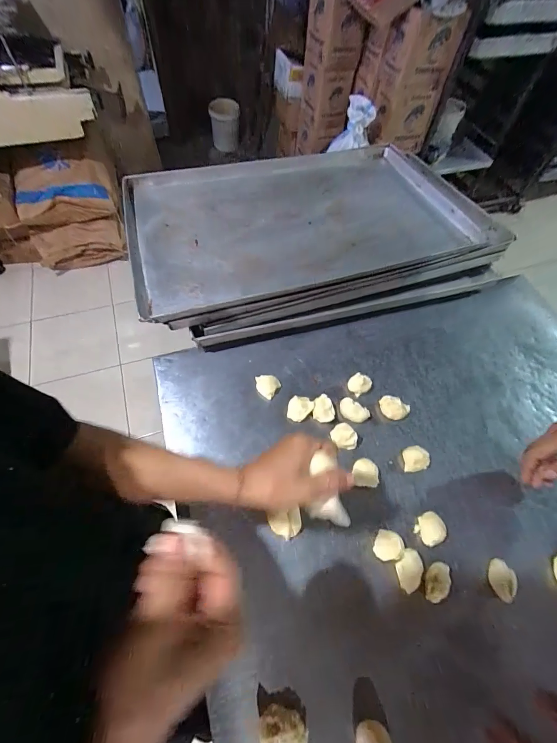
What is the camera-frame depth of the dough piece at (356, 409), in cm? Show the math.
Opposite edges: (340, 400), (368, 419)
Actual size across the line of sight ≈ 6.1 cm
Size in the image = √((368 - 340)² + (419 - 400)²) = 34 px
Focal length ≈ 330 px
Depth = focal length × actual size / size in the image = 330 × 6.1 / 34 = 59.2 cm
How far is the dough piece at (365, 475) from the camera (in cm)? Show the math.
Opposite edges: (365, 458), (365, 487)
Actual size across the line of sight ≈ 4.9 cm
Size in the image = 487 - 458 = 29 px
Depth = focal length × actual size / size in the image = 330 × 4.9 / 29 = 55.8 cm
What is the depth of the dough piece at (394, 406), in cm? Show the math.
Opposite edges: (379, 407), (410, 407)
Actual size across the line of sight ≈ 5.8 cm
Size in the image = 410 - 379 = 31 px
Depth = focal length × actual size / size in the image = 330 × 5.8 / 31 = 61.7 cm
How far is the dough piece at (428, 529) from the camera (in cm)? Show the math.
Opposite edges: (419, 515), (441, 543)
Actual size across the line of sight ≈ 5.5 cm
Size in the image = √((441 - 419)² + (543 - 515)²) = 36 px
Depth = focal length × actual size / size in the image = 330 × 5.5 / 36 = 50.4 cm
